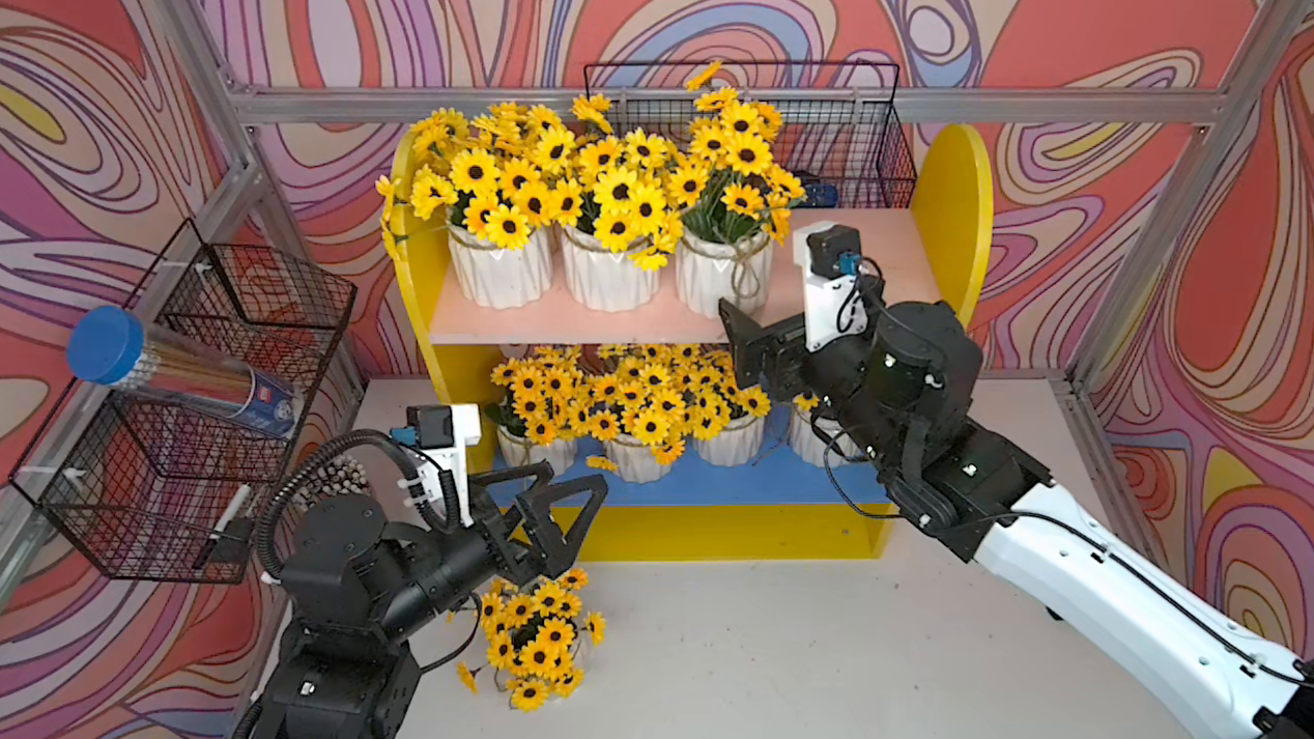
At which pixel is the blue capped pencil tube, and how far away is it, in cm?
(179, 372), 67.4 cm
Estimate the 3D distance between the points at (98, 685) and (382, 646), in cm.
43.6
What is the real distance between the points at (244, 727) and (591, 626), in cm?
38.0
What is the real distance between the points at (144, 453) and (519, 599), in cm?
38.7
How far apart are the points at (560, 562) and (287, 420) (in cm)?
41.2
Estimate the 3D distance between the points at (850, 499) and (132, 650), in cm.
73.5
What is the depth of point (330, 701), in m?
0.48
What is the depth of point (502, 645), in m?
0.78
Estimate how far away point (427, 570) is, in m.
0.54
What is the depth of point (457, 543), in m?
0.56
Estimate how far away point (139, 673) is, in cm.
78.0
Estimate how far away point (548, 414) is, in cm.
81.9
